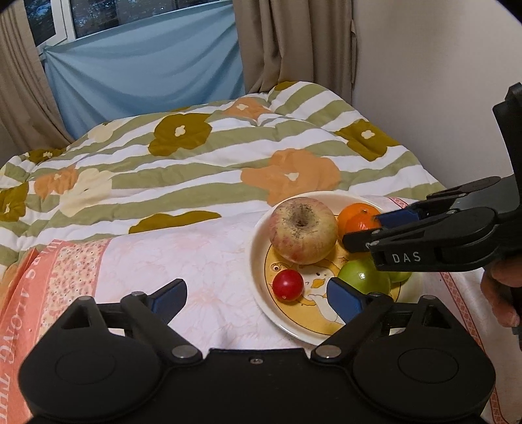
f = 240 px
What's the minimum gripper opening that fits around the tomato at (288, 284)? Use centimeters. Roughly 3.1 cm
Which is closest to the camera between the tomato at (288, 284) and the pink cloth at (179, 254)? The tomato
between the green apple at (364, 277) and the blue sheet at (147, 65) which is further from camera The blue sheet
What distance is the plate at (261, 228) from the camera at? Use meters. Roughly 0.275 m
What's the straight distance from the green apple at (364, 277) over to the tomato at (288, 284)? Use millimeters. Roughly 73 mm
